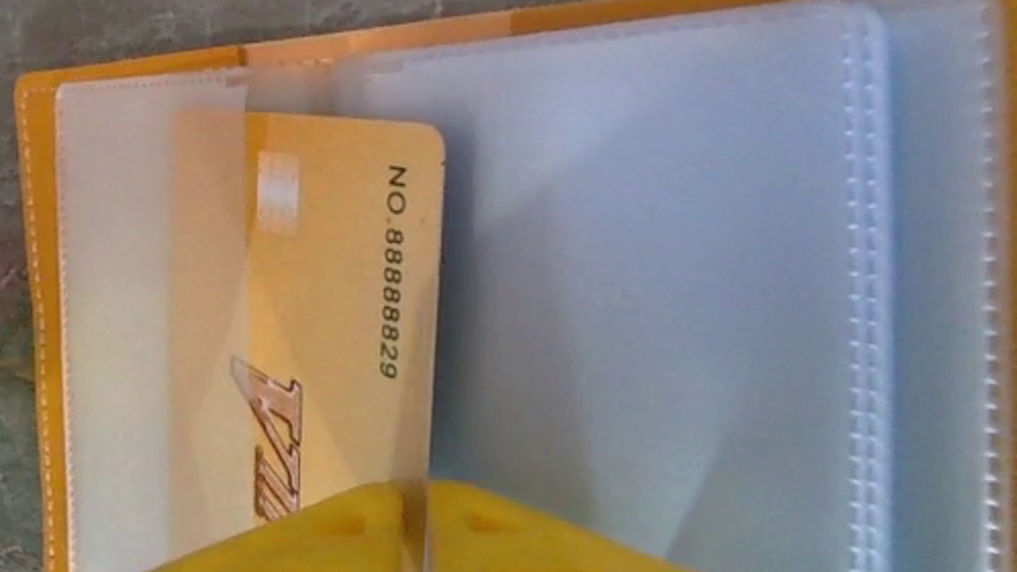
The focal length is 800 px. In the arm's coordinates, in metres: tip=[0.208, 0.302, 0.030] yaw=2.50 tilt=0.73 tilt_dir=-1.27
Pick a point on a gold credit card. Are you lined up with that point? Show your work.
Gold credit card: pixel (337, 289)
Going straight down, the gripper lands at: (482, 483)
Offset right in the picture ≈ -0.013 m
Offset up in the picture ≈ 0.027 m
Picture right, in the arm's axes = (cos(yaw), sin(yaw)) = (cos(2.50), sin(2.50)) = (-0.801, 0.598)
Picture up, in the arm's axes = (-sin(yaw), cos(yaw)) = (-0.598, -0.801)
Move = offset right * picture right + offset up * picture up = -0.013 * (-0.801, 0.598) + 0.027 * (-0.598, -0.801) = (-0.006, -0.029) m
Target = tip + move = (0.208, 0.302) + (-0.006, -0.029) = (0.202, 0.273) m
Distance to move = sqrt((-0.006)^2 + (-0.029)^2) = 0.030 m
Lined up (within 0.02 m)? 0.030 >= 0.02, so no
